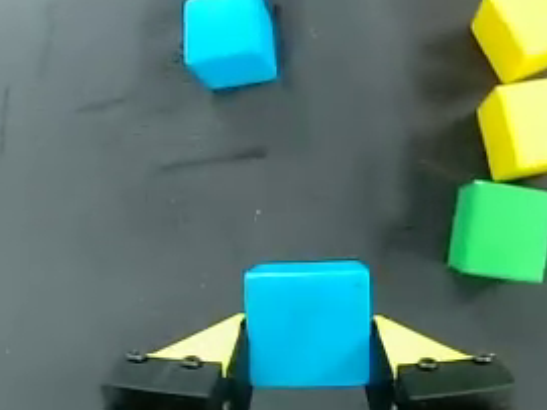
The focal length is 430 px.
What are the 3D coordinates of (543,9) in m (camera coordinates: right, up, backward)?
(0.102, 0.072, -0.125)

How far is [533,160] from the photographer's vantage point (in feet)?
0.403

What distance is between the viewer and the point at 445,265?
0.155 meters

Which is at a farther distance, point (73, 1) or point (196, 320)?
point (73, 1)

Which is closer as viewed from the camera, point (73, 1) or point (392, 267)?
point (392, 267)

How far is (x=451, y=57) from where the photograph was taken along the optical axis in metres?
0.161

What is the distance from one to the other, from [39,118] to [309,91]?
14.5cm

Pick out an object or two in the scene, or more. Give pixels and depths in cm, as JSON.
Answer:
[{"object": "blue cube", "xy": [307, 322], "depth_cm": 10.9}]

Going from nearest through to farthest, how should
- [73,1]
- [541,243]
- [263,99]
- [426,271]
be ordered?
[541,243]
[426,271]
[263,99]
[73,1]

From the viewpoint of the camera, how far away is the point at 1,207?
201mm

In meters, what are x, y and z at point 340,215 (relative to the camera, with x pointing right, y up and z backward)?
(0.026, -0.004, -0.165)

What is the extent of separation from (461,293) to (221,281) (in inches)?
3.77

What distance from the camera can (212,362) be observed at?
9.5cm

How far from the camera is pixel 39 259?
19.2 cm

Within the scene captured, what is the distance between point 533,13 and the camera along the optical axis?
0.125m

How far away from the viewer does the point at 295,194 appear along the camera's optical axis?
0.169 meters

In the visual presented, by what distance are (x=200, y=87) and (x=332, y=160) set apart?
0.067 metres
